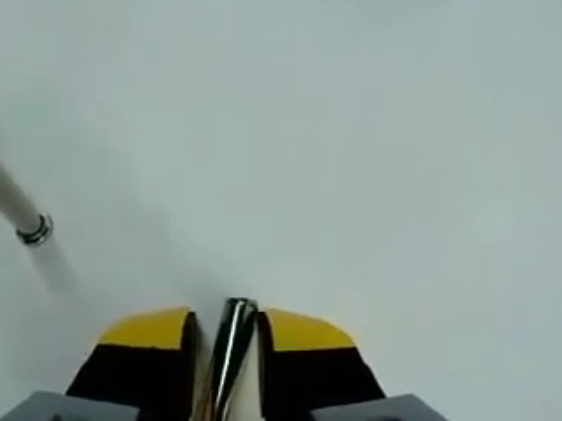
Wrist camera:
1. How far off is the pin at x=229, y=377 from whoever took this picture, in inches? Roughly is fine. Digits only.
4
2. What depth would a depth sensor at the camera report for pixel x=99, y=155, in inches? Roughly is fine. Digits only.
6
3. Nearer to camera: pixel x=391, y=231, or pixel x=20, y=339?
pixel x=20, y=339
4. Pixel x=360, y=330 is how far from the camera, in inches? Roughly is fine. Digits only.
5
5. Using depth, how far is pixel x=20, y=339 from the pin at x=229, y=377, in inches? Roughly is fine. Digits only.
3
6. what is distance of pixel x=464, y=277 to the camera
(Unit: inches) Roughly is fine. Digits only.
6
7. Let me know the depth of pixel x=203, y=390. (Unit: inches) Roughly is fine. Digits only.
5
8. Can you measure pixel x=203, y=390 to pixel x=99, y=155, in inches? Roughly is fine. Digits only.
4
